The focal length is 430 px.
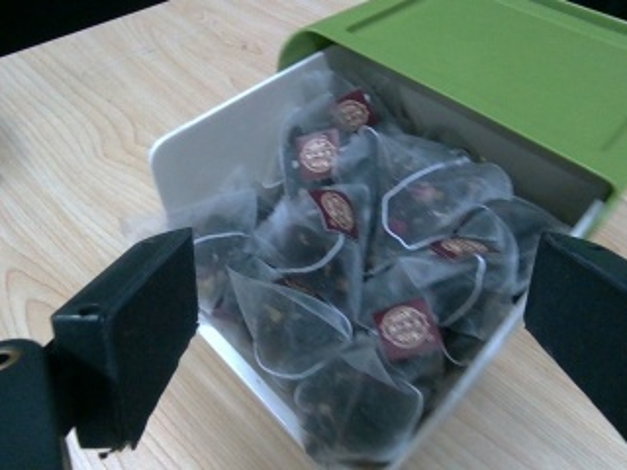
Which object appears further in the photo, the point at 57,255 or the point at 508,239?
the point at 57,255

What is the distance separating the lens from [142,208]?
28.9cm

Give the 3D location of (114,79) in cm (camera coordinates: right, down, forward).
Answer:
(-17.9, -14.1, 38.4)

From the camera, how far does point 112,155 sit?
32.1 centimetres

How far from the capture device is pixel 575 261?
0.258 ft

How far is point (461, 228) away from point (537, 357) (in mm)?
124

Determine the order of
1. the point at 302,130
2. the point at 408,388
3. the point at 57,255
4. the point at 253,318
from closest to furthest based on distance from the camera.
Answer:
the point at 408,388 → the point at 253,318 → the point at 302,130 → the point at 57,255

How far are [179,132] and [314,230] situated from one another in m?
0.066

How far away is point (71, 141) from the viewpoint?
32.9 cm

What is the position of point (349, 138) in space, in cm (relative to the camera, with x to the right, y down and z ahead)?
(1.6, -4.3, 18.9)

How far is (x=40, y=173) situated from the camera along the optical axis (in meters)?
0.307

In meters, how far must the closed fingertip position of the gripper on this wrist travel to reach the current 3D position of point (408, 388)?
0.050

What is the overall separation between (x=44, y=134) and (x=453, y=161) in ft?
1.048

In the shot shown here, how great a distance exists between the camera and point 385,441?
13.4 cm

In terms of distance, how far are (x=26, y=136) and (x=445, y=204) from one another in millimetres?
332

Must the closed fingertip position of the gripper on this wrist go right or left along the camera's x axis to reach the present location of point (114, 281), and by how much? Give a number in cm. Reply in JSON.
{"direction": "left", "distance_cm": 4.3}

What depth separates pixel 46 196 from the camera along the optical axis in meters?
0.293

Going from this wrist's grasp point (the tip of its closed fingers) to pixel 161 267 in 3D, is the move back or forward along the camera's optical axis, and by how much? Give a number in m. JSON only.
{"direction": "back", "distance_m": 0.035}

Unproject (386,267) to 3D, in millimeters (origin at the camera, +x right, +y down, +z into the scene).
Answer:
(27, 12, 158)

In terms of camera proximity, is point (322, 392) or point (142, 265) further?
point (322, 392)

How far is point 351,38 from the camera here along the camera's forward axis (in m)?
0.183

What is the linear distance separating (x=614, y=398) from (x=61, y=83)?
0.444m

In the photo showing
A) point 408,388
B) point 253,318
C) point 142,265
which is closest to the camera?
point 142,265

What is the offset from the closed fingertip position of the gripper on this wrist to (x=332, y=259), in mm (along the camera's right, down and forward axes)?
(-4, 2, 39)

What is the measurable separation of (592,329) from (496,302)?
7.5 cm

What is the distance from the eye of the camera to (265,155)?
0.672 ft

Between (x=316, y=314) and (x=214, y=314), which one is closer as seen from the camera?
(x=316, y=314)
